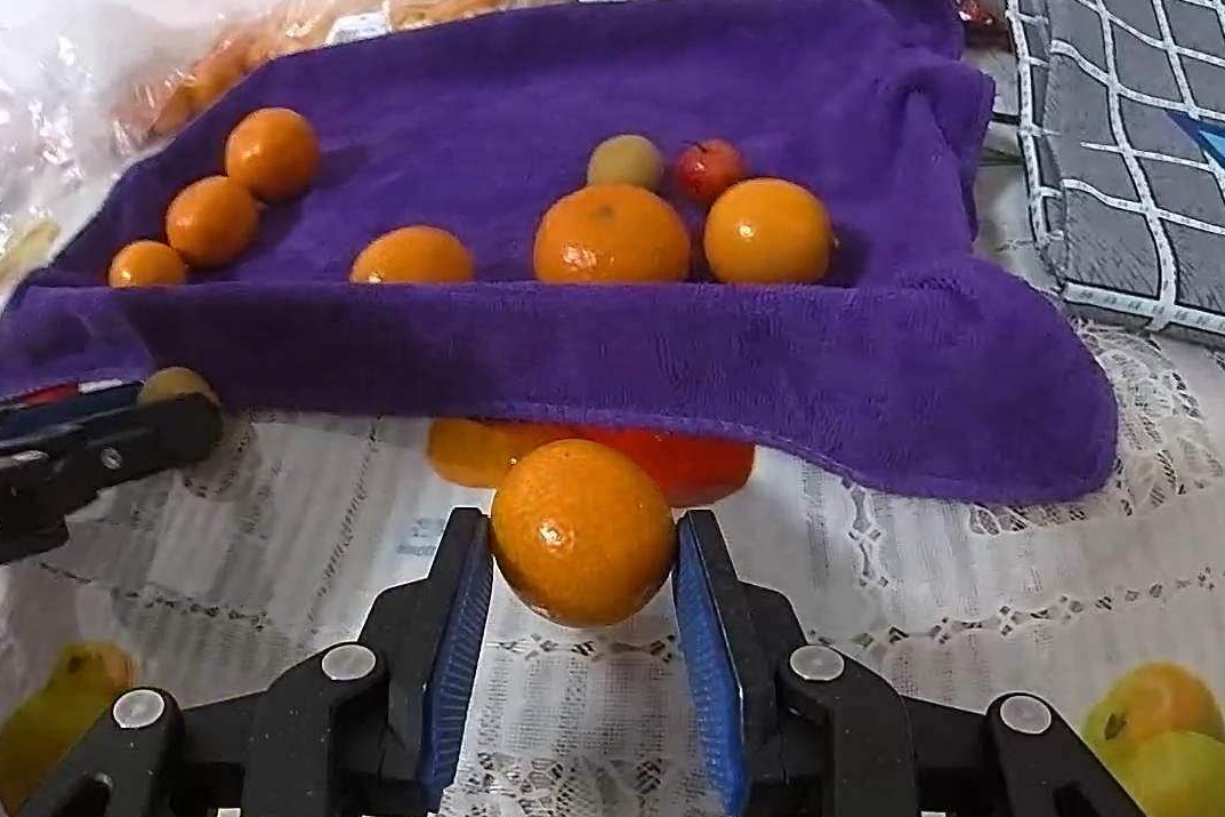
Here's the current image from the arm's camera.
**Measure how far the purple towel at 926,374 and the orange at 583,534 are from each other. A rough figure will do. Spell it out.**
Eight centimetres

**How wide must the gripper open to fit around the orange at 583,534? A rough figure will do. Spell it out.**
Three centimetres

**If you measured from the camera, would the purple towel or the orange at 583,534 be closer?**
The orange

**How far back from the lens is the small red fruit at 711,168? A rough figure will do. Spell it out.**
Twenty-one centimetres

**Can you estimate how far the small yellow fruit at 628,158 is from the small red fruit at 711,168? A rough figure will do. Spell it out.**
Three centimetres

